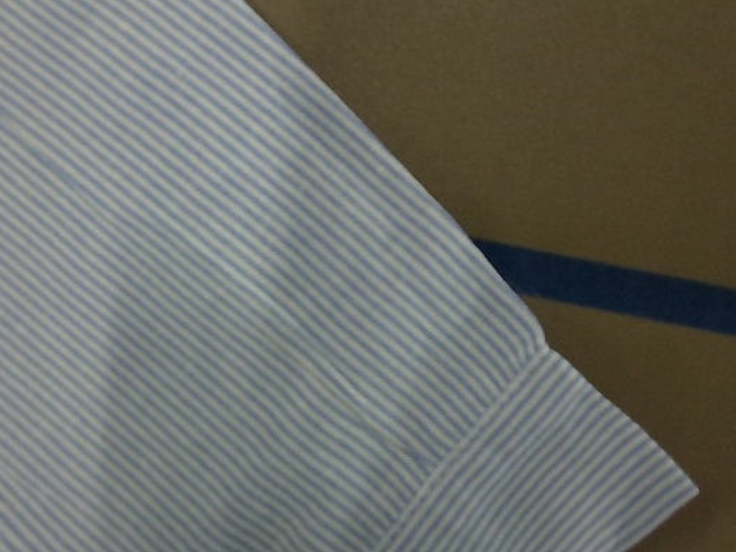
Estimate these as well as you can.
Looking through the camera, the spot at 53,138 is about 13.7 cm away.
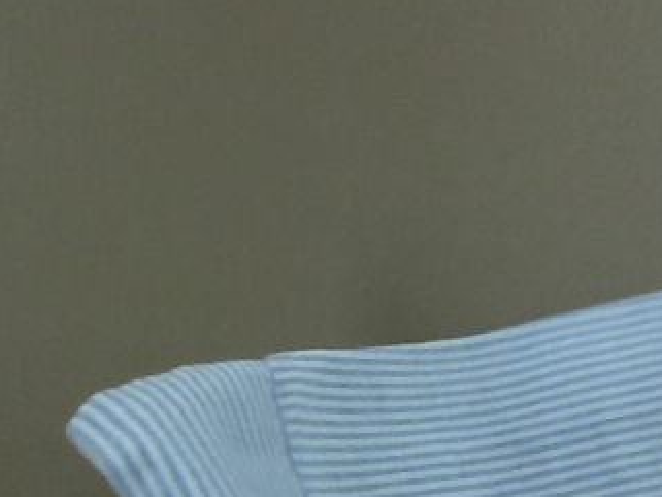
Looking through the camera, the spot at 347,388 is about 20.6 cm away.
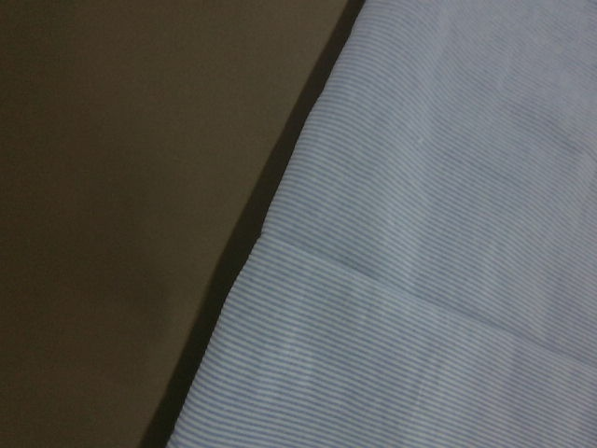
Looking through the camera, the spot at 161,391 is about 17.8 cm away.
